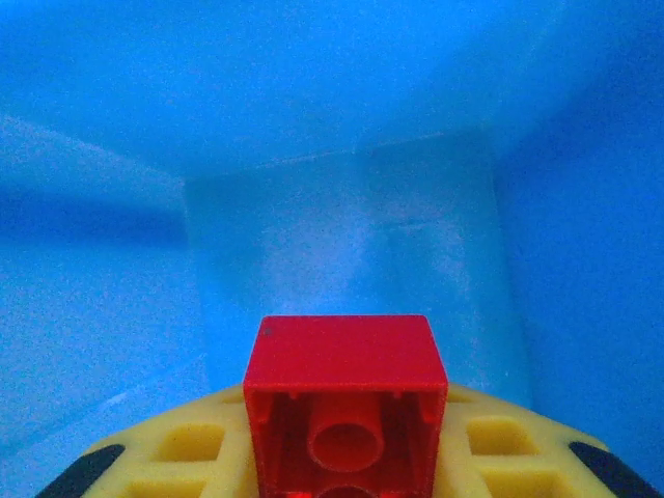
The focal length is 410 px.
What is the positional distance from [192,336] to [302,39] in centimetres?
12.2

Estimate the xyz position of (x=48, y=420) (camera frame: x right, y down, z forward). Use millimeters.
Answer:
(-71, 42, 99)

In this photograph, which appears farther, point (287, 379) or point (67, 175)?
point (67, 175)

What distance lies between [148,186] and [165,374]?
68mm

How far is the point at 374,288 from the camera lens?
16.0 centimetres

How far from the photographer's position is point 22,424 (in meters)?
0.093

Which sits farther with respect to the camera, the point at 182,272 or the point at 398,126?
the point at 182,272

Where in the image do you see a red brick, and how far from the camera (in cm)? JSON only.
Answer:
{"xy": [346, 363], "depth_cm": 6.4}

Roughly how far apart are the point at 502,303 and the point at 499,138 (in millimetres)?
60

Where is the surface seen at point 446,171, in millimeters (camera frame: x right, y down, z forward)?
(42, -30, 156)

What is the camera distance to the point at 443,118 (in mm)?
138

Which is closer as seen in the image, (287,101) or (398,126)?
(287,101)

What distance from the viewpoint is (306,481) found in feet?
0.205

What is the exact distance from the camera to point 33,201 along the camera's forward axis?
10.1cm

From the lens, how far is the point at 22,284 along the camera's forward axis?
0.097 m

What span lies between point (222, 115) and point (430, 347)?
0.085 metres

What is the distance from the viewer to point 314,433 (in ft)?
0.206

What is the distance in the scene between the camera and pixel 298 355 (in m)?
0.066
